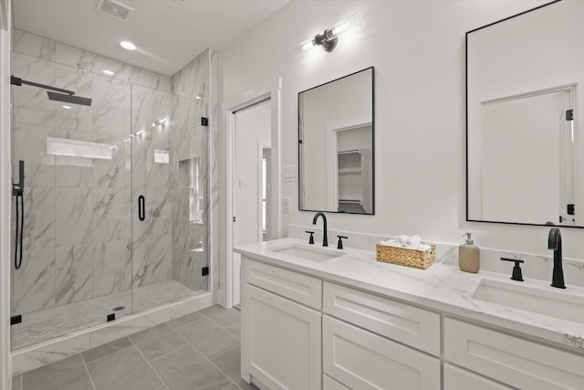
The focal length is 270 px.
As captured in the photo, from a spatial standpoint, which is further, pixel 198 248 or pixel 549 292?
pixel 198 248

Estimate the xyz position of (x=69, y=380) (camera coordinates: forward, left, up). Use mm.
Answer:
(1795, 1478, -1232)

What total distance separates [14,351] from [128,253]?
3.57ft

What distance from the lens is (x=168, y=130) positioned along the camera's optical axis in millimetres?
3123

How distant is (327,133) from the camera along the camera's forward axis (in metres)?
1.96

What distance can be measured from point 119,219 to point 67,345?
117 centimetres

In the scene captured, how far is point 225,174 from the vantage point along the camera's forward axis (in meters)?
2.92

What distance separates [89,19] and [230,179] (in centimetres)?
189

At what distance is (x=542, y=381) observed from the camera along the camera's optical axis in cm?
74

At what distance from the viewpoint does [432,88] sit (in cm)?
145

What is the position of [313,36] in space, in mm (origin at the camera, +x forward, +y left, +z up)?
(2066, -164, 1216)

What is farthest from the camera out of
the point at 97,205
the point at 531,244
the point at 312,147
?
the point at 97,205

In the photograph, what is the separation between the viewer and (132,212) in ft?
9.41

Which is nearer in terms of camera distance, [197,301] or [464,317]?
[464,317]

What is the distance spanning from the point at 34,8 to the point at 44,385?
291cm

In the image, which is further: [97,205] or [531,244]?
[97,205]

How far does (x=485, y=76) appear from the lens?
1273mm

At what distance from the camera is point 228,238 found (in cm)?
293

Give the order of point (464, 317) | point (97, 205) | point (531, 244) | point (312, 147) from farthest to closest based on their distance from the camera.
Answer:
1. point (97, 205)
2. point (312, 147)
3. point (531, 244)
4. point (464, 317)

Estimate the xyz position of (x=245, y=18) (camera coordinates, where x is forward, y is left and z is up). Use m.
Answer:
(2.47, 0.43, 1.61)

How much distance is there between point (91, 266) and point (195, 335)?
1.45 metres

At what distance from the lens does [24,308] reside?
2.56 metres

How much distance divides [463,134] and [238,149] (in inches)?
91.1
